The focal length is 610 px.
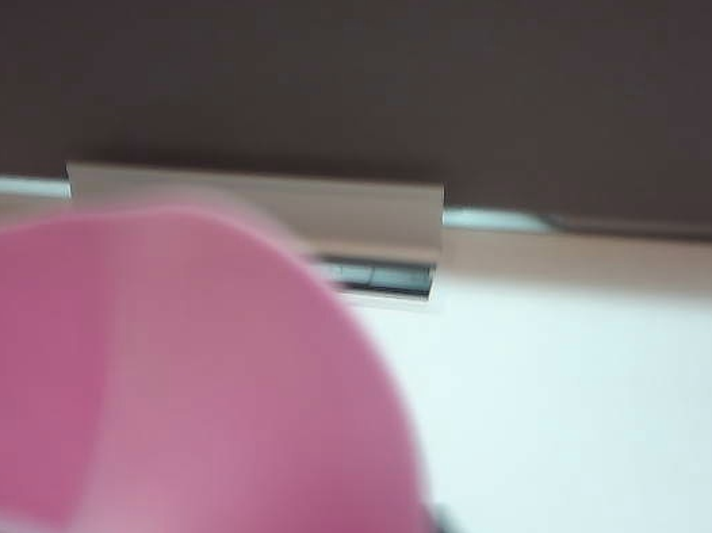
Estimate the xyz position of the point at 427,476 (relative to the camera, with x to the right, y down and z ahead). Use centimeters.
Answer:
(3.6, 10.8, 31.2)

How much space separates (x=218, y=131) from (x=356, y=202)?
0.151 metres

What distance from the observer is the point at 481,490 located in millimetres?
309

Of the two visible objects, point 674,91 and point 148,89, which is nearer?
point 674,91

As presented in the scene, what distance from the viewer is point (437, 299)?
1.570 ft

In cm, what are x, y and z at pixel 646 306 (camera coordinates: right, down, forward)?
(21.8, 3.0, 46.6)

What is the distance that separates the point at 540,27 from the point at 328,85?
180mm

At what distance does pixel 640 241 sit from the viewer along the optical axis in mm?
563

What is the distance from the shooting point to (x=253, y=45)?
0.545m

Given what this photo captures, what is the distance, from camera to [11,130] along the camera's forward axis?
25.16 inches

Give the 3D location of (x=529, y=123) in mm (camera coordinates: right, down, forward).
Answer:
(148, -121, 530)

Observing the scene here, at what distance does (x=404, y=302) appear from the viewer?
475 mm

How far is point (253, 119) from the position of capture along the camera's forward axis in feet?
1.894

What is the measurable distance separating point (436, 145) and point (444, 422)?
283 mm

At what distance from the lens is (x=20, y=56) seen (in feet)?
1.956

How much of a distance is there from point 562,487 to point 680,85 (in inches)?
13.71

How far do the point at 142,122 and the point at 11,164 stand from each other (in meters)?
0.173

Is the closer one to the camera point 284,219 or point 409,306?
point 409,306

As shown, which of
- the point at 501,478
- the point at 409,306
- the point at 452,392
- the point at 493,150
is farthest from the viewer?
the point at 493,150

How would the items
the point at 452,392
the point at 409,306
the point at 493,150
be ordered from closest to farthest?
1. the point at 452,392
2. the point at 409,306
3. the point at 493,150

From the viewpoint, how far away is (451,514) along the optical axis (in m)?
0.297

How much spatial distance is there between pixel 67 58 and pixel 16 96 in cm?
7.6

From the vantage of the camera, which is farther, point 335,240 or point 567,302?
point 335,240
